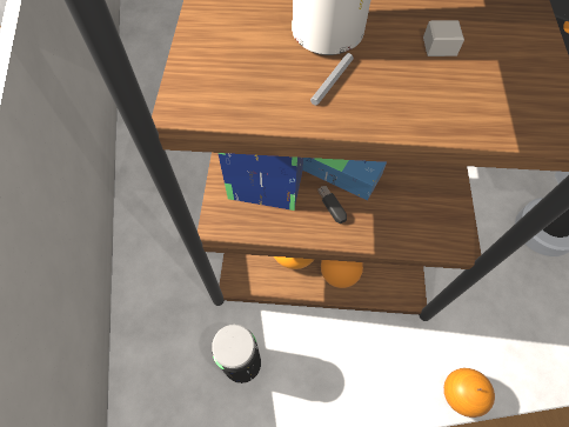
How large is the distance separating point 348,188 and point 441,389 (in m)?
0.361

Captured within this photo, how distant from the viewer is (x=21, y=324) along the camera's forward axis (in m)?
0.453

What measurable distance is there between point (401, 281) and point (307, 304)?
16.8cm

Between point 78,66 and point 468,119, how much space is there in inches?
27.55

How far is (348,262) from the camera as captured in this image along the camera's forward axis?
0.659 m

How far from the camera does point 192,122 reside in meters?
0.337

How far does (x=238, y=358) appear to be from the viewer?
1.709 ft

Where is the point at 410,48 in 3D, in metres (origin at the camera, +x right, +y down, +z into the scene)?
(0.113, -0.147, 0.380)

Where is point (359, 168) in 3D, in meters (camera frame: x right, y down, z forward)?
(0.094, -0.056, 0.527)

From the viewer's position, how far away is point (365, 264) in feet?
2.384

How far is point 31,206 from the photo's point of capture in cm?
51.5

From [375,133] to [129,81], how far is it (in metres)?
0.186

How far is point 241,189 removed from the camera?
518mm

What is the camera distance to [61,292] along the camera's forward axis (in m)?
0.559

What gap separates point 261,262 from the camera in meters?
0.726

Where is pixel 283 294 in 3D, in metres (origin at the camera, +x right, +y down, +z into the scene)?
(-0.001, 0.139, 0.698)

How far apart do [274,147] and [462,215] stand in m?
0.318
